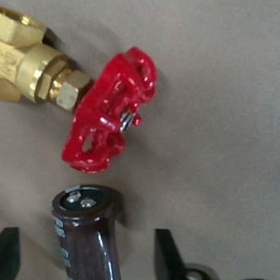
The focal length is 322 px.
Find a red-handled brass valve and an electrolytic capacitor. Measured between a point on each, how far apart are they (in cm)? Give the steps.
Red-handled brass valve: pixel (108, 120), depth ≈ 10.6 cm
Electrolytic capacitor: pixel (89, 261), depth ≈ 14.8 cm
Gap in the image plane ≈ 6.4 cm
Depth gap = 14.8 - 10.6 = 4.2 cm
Distance = sqrt(gap in the image plane^2 + depth gap^2) = sqrt(6.4^2 + 4.2^2) = 7.7 cm
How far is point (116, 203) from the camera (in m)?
0.169
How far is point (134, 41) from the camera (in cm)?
14.0
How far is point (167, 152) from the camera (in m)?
0.156
